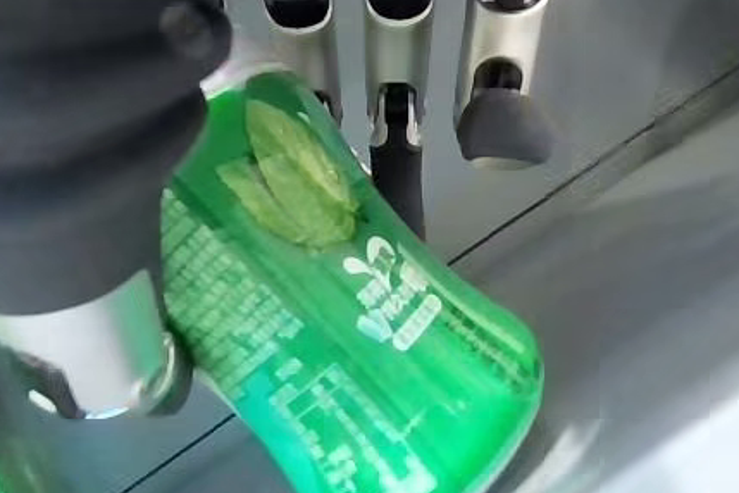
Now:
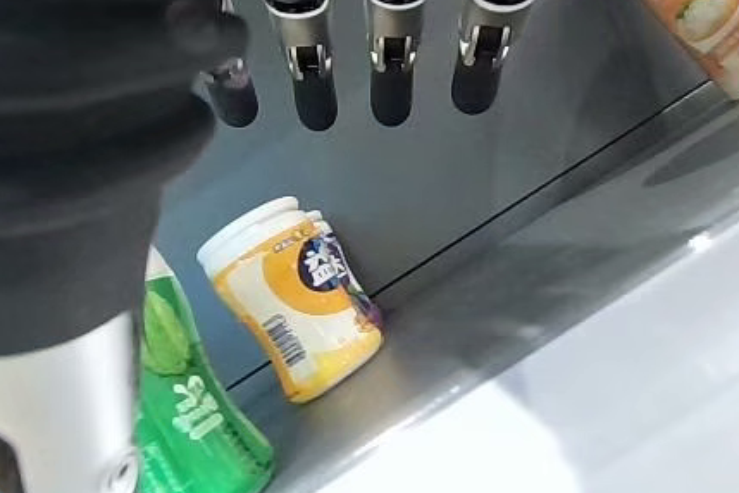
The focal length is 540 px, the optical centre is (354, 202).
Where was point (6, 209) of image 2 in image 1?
on the gripper
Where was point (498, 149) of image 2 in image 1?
[572, 105]
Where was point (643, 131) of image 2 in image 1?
out of view
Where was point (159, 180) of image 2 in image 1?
on the gripper
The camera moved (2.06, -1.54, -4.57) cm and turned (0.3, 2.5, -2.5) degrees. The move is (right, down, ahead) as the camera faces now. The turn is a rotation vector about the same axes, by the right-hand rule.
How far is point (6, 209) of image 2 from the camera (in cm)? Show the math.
Same point in image 1: it moves with the camera, so can't triangulate
Estimated depth ≈ 5.5 cm
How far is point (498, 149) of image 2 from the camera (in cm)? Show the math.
Same point in image 1: (572, 105)
Lens distortion: small
Corrected for the turn = (572, 105) rotated by (-0.3, -2.5, 2.5) degrees = (549, 118)
Disparity in x = 549 - 498 = 51 px
Pixels from centre = 549 - 354 = 195 px
Depth = (focal length * move right - pixels from centre * move ahead) / disparity = (540 * 2.06 - 195 * (-4.57)) / 51 = (1112.4 - (-891.15)) / 51 = 2003.55 / 51 = 39.3 cm
